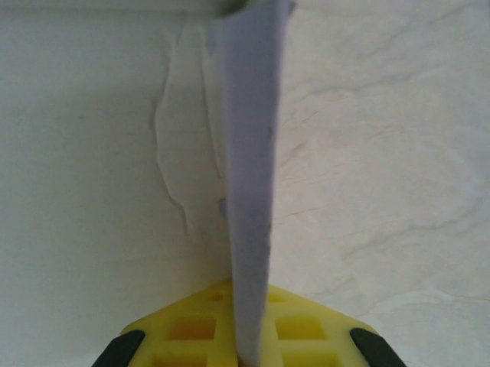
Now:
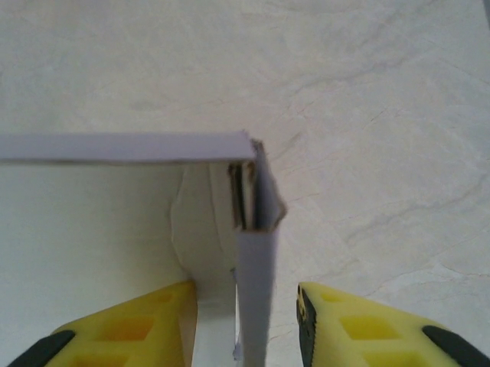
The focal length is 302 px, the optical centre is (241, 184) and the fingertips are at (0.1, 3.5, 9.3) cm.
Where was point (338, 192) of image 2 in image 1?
[339, 208]
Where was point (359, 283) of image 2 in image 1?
[353, 302]
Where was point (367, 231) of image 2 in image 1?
[364, 249]
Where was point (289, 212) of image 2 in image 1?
[287, 227]
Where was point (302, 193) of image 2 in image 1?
[302, 207]
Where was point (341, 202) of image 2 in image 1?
[341, 218]
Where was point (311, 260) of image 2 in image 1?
[306, 277]
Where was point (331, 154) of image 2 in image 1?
[333, 167]
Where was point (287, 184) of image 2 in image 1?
[287, 197]
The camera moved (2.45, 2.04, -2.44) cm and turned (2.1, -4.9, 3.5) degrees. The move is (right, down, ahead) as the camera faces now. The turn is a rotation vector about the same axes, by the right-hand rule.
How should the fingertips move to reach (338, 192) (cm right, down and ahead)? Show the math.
Match in image 1: (339, 208)
Lens distortion: small
With the camera's turn undone = (339, 208) rotated by (-2.1, 4.9, -3.5) degrees = (370, 213)
Disparity in x = 370 - 338 = 32 px
Pixels from centre = 370 - 241 = 129 px
Depth = (focal length · move right - pixels from centre · move ahead) / disparity = (302 · 2.45 - 129 · (-2.44)) / 32 = (739.9 - (-314.76)) / 32 = 1054.66 / 32 = 33.0 cm
Right of the camera = (x - centre x) · depth / focal length = (338 - 241) · 33.0 / 302 = 10.6 cm
Down from the camera = (y - centre y) · depth / focal length = (192 - 184) · 33.0 / 302 = 0.9 cm
From the fingertips = (right, down, depth) - fingertips = (10.6, 0.9, 33.0) - (0.1, 3.5, 9.3) = (10.5, -2.6, 23.7) cm
Between the fingers? no
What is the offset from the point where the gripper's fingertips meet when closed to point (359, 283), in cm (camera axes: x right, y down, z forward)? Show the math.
Match in image 1: (353, 302)
Lens distortion: small
With the camera's turn undone = (353, 302) rotated by (-2.1, 4.9, -3.5) degrees = (393, 311)
Disparity in x = 393 - 359 = 34 px
Pixels from centre = 393 - 241 = 152 px
Depth = (focal length · move right - pixels from centre · move ahead) / disparity = (302 · 2.45 - 152 · (-2.44)) / 34 = (739.9 - (-370.88)) / 34 = 1110.78 / 34 = 32.7 cm
Right of the camera ≈ 12.9 cm
Down from the camera ≈ 10.8 cm
From the fingertips = (right, down, depth) - fingertips = (12.9, 10.8, 32.7) - (0.1, 3.5, 9.3) = (12.8, 7.3, 23.4) cm
Between the fingers? no
